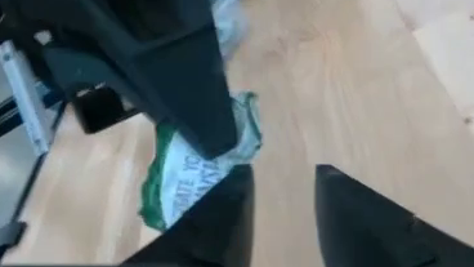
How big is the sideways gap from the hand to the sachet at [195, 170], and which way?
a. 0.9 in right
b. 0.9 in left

b

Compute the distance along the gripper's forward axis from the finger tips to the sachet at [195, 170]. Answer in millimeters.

9 mm

